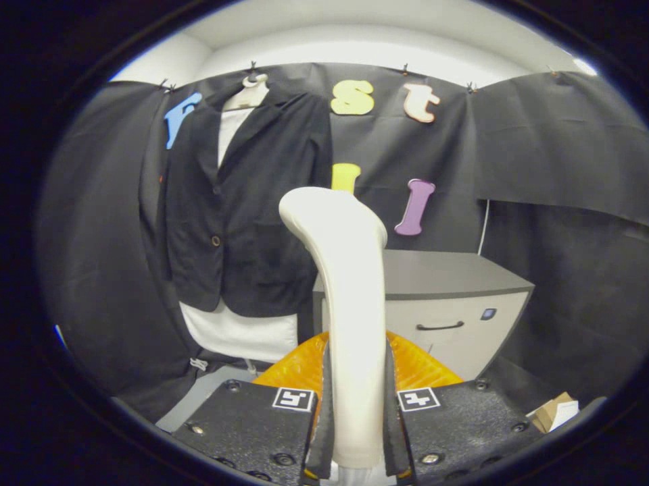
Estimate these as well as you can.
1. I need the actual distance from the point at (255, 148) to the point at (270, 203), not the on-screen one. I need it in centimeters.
15.0
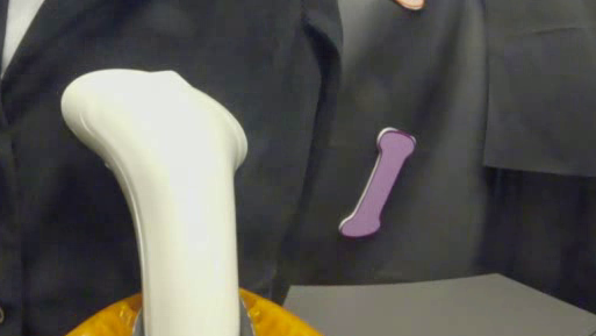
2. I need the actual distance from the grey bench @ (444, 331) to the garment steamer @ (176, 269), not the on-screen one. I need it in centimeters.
40.0
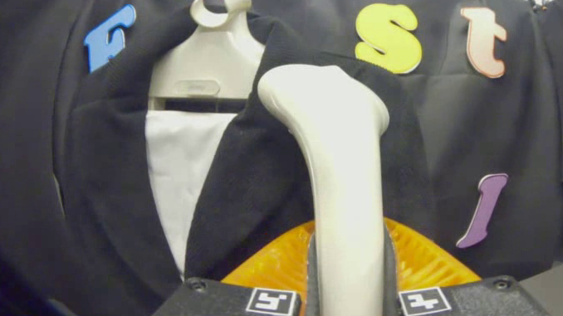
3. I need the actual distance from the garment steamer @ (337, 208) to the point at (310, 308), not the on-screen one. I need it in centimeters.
5.5
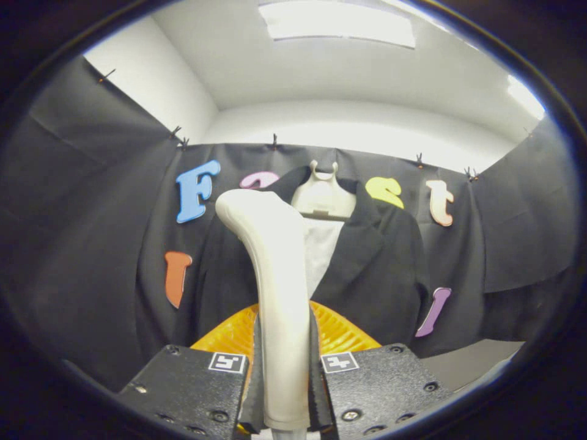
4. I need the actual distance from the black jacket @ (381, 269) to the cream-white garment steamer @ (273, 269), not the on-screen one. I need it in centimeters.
22.0
